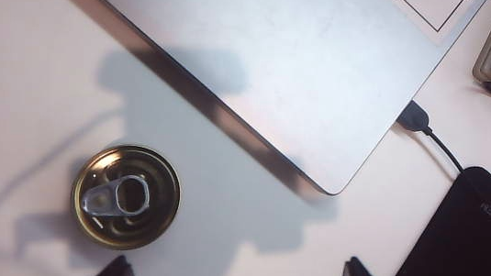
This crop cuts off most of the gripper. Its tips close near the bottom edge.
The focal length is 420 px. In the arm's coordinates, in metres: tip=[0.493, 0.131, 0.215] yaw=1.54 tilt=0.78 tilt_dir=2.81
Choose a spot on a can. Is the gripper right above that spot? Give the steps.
Can: pixel (126, 189)
Going straight down, the gripper lands at: (190, 218)
Gap right in the picture ≈ -0.037 m
Gap up in the picture ≈ 0.018 m
Picture right, in the arm's axes = (cos(yaw), sin(yaw)) = (cos(1.54), sin(1.54)) = (0.031, 1.000)
Picture up, in the arm's axes = (-sin(yaw), cos(yaw)) = (-1.000, 0.031)
Move = gap right × picture right + gap up × picture up = -0.037 × (0.031, 1.000) + 0.018 × (-1.000, 0.031) = (-0.019, -0.036) m
Goal = tip + move = (0.493, 0.131) + (-0.019, -0.036) = (0.474, 0.095) m
Length of the move = √((-0.019)² + (-0.036)²) = 0.041 m
Lined up (within 0.02 m)? 0.041 ≥ 0.02, so no
